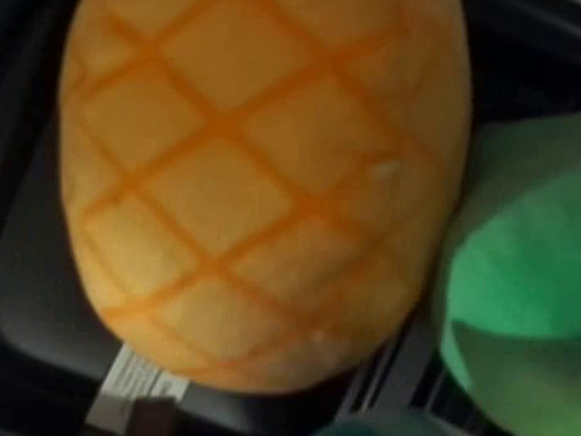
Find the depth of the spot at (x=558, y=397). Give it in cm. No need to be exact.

It's about 18cm away.

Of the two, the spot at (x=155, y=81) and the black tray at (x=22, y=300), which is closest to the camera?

Pretty sure it's the spot at (x=155, y=81).

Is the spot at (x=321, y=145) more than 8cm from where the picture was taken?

yep

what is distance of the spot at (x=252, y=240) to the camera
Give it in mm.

Roughly 160mm from the viewpoint.

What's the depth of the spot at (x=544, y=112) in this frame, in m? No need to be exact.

Somewhere near 0.23m.

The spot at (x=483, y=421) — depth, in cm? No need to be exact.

It's roughly 25cm from the lens.

